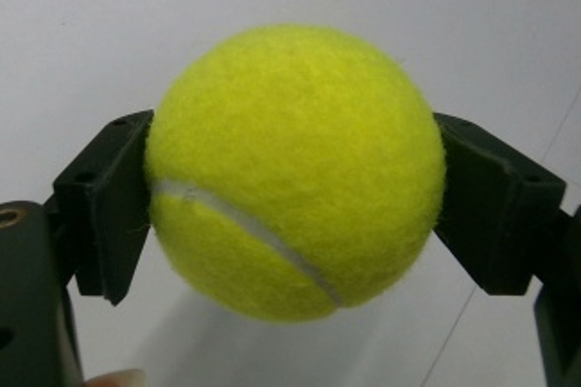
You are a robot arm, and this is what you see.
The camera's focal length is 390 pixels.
Give me the width of the tennis ball, please. [cm]
6.6
If I'm looking through this camera, how far away is the tennis ball? [cm]
7.2
